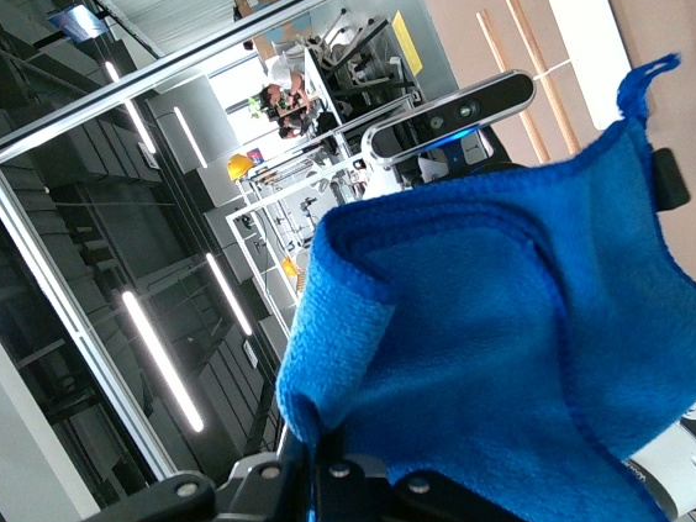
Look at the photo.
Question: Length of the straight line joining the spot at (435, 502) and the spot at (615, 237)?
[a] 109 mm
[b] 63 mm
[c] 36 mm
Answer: [a] 109 mm

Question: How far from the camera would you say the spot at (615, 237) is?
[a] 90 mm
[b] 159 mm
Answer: [b] 159 mm

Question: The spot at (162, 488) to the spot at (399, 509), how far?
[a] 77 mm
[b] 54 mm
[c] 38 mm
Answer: [b] 54 mm

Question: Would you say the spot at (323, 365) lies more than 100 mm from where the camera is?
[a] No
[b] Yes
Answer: [b] Yes

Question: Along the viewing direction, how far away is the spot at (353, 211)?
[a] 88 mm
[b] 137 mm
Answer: [b] 137 mm

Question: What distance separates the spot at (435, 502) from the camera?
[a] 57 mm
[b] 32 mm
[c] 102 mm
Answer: [c] 102 mm

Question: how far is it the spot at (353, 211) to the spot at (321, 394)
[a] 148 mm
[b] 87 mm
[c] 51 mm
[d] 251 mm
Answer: [c] 51 mm

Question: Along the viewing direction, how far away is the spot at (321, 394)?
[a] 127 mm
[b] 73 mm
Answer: [a] 127 mm

